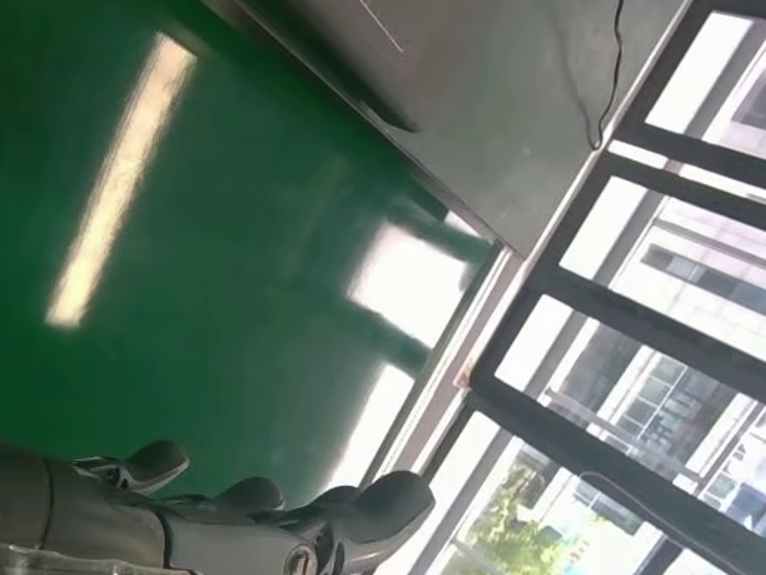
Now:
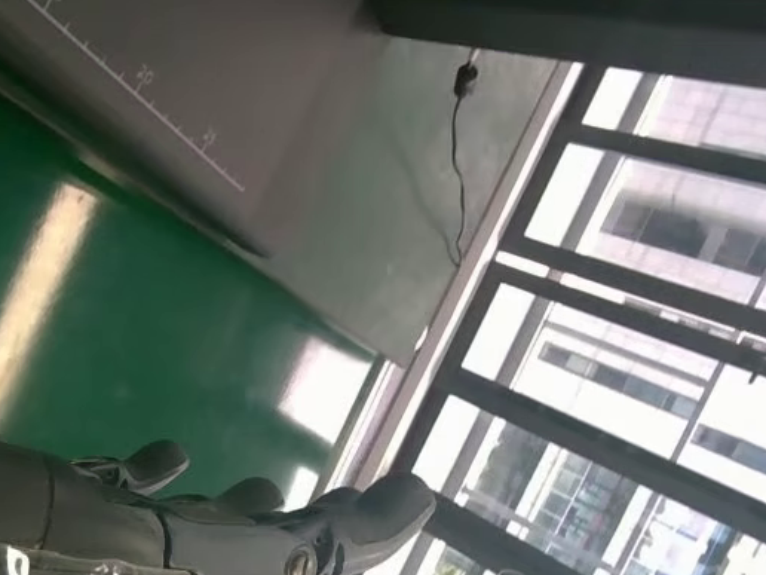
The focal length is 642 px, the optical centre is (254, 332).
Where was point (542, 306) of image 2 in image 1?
[654, 201]
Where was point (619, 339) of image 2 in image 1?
[734, 240]
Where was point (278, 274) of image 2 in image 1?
[415, 151]
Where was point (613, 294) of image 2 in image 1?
[738, 189]
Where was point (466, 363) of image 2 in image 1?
[564, 261]
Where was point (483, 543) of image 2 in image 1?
[562, 442]
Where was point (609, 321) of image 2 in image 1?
[729, 219]
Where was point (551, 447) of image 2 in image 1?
[642, 354]
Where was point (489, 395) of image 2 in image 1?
[585, 296]
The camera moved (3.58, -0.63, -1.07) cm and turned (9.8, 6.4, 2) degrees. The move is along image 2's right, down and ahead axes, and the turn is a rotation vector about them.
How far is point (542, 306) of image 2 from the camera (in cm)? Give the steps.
Match in image 1: (654, 201)
Lens distortion: small
With the camera's turn undone = (654, 201) rotated by (-9.8, -6.4, -2) degrees = (551, 305)
Shift in x = 551 - 542 = 9 px, too small to triangulate
Depth by eye: about 252.7 cm
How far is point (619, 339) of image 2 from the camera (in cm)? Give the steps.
Match in image 1: (734, 240)
Lens distortion: small
With the camera's turn undone = (734, 240) rotated by (-9.8, -6.4, -2) degrees = (625, 339)
Shift in x = 625 - 619 = 6 px, too small to triangulate
Depth by eye: about 238.1 cm
